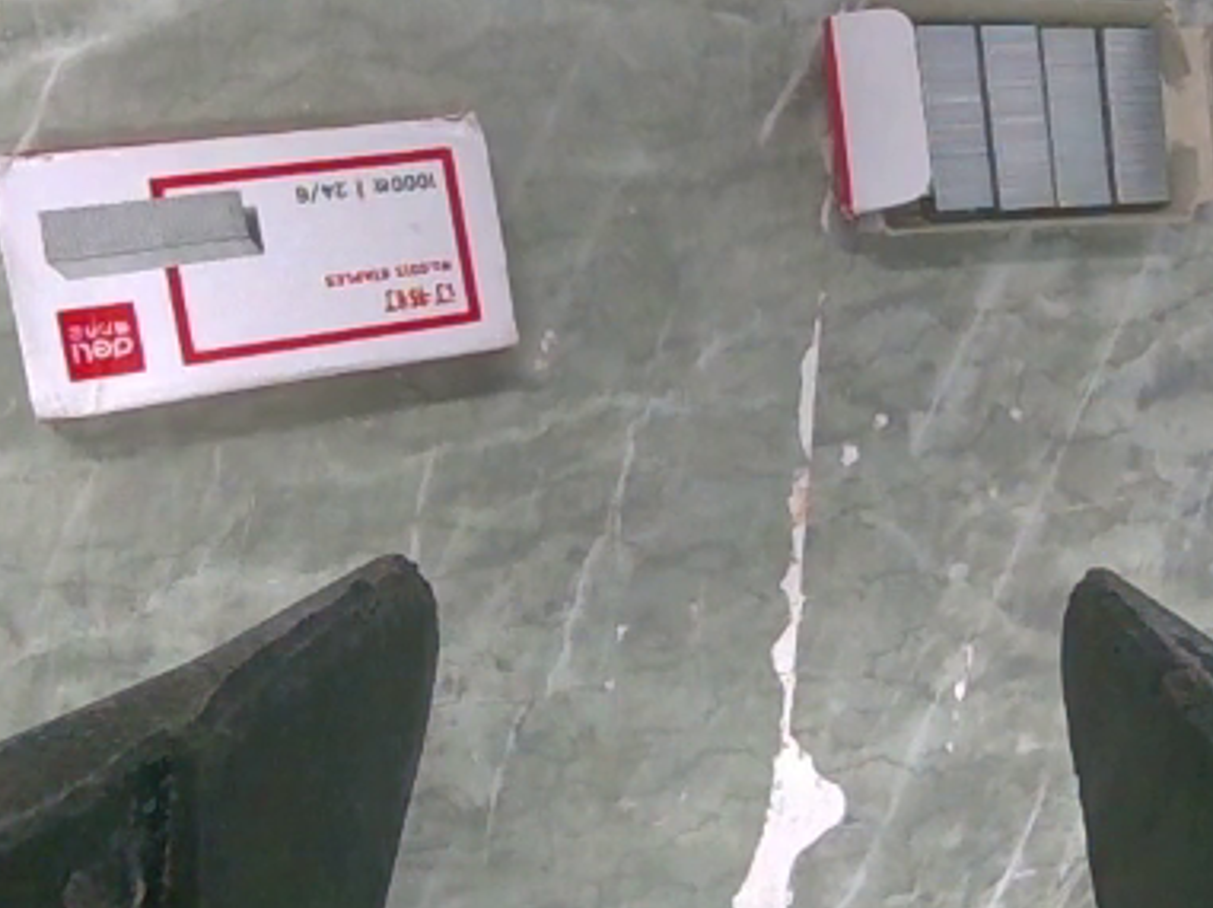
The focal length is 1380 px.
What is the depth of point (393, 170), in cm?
20.6
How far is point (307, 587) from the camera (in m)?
0.217
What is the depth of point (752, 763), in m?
0.246
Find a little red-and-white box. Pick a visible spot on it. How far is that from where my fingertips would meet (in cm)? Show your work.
Where the fingertips would meet: at (742, 594), depth ≈ 14.9 cm
Little red-and-white box: at (348, 272), depth ≈ 20.4 cm
Forward = object depth - fingertip depth = 20.4 - 14.9 = 5.5 cm
Right of the fingertips ≈ -6.1 cm
Down from the fingertips ≈ -4.1 cm
Total distance = √(forward² + right² + down²) = √(5.5² + (-6.1)² + (-4.1)²) = 9.2 cm
